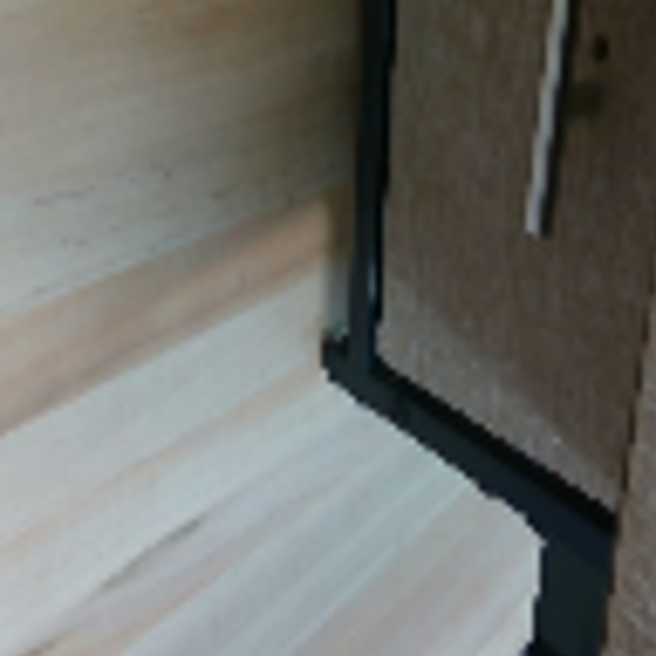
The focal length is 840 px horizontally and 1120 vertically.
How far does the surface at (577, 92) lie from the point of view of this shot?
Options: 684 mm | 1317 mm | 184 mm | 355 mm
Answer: 355 mm
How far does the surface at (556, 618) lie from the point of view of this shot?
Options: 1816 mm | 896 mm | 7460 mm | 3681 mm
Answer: 896 mm
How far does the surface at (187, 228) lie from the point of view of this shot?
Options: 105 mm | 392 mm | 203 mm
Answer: 392 mm
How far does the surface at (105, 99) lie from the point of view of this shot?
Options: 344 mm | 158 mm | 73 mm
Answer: 344 mm
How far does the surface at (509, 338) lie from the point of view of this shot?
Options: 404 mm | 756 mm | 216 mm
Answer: 404 mm
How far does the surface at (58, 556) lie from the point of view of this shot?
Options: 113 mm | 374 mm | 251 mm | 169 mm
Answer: 374 mm
